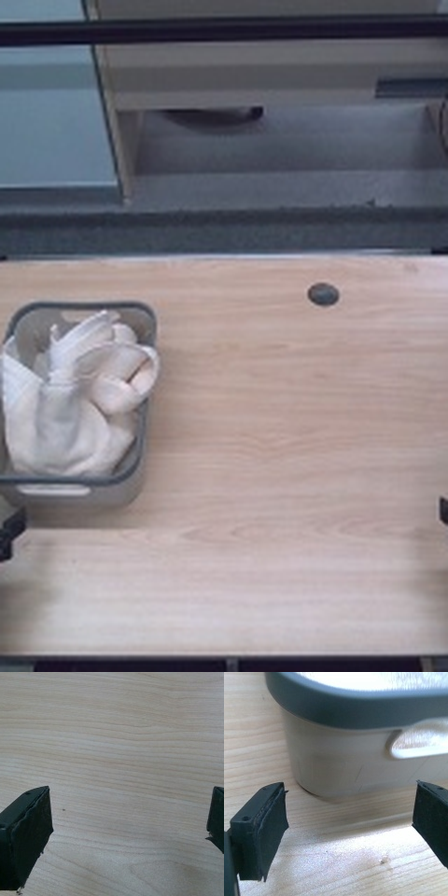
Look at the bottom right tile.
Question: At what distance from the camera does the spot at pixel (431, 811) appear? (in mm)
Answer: About 89 mm.

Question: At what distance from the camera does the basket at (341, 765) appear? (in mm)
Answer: About 113 mm.

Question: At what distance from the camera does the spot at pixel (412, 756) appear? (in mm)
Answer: About 113 mm.

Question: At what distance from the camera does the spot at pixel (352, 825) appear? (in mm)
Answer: About 143 mm.

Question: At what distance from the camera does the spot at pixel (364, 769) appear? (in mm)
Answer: About 121 mm.

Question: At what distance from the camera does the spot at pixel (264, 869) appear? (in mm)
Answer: About 72 mm.

